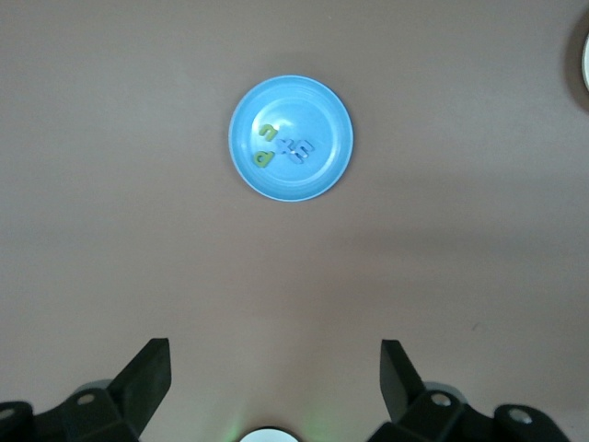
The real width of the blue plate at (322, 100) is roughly 0.201 m.
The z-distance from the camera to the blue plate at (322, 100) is 0.572 m.
